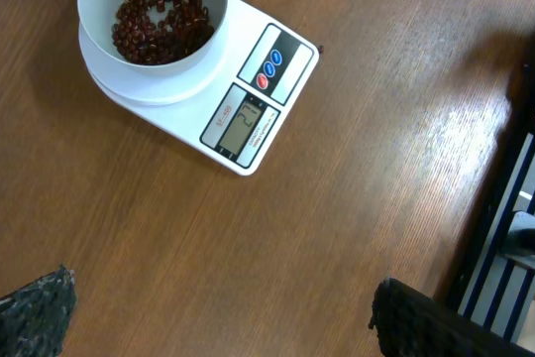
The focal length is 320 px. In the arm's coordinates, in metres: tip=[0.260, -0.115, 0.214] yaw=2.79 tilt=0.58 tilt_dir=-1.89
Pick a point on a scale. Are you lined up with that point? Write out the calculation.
Scale: at (221, 104)
Where the gripper would land: (231, 242)
Offset right in the image ≈ -0.011 m
Offset up in the image ≈ 0.132 m
Image right, in the arm's axes = (cos(yaw), sin(yaw)) = (cos(2.79), sin(2.79)) = (-0.939, 0.344)
Image up, in the arm's axes = (-sin(yaw), cos(yaw)) = (-0.344, -0.939)
Move = offset right × image right + offset up × image up = -0.011 × (-0.939, 0.344) + 0.132 × (-0.344, -0.939) = (-0.035, -0.128) m
Goal = tip + move = (0.260, -0.115) + (-0.035, -0.128) = (0.225, -0.243) m
Length of the move = √((-0.035)² + (-0.128)²) = 0.133 m
Lined up (within 0.02 m)? 0.133 ≥ 0.02, so no
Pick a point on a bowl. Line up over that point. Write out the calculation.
Bowl: at (102, 16)
Where the gripper would land: (231, 242)
Offset right in the image ≈ -0.116 m
Offset up in the image ≈ 0.198 m
Image right, in the arm's axes = (cos(yaw), sin(yaw)) = (cos(2.79), sin(2.79)) = (-0.939, 0.344)
Image up, in the arm's axes = (-sin(yaw), cos(yaw)) = (-0.344, -0.939)
Move = offset right × image right + offset up × image up = -0.116 × (-0.939, 0.344) + 0.198 × (-0.344, -0.939) = (0.041, -0.226) m
Goal = tip + move = (0.260, -0.115) + (0.041, -0.226) = (0.301, -0.341) m
Length of the move = √(0.041² + (-0.226)²) = 0.230 m
Lined up before moving (within 0.02 m)? 0.230 ≥ 0.02, so no
